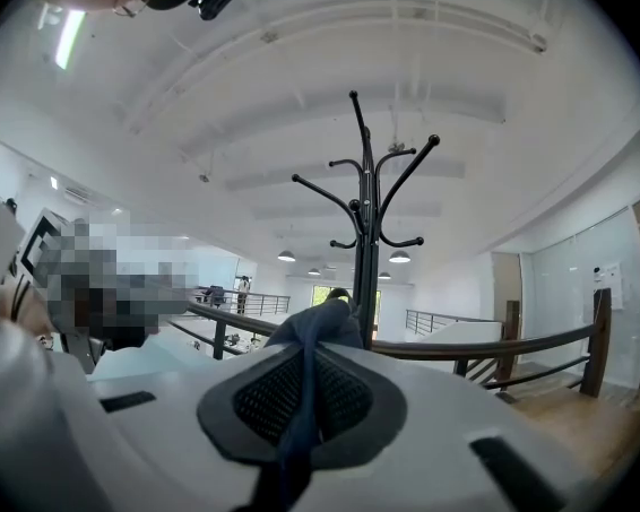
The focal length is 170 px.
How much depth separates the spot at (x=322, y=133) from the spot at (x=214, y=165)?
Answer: around 59 centimetres
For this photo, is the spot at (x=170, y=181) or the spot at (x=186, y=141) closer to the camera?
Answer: the spot at (x=186, y=141)
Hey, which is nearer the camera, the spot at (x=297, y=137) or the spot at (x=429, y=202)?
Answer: the spot at (x=297, y=137)
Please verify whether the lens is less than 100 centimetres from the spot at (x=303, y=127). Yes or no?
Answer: no
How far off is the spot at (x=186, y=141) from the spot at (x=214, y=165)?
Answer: around 81 centimetres
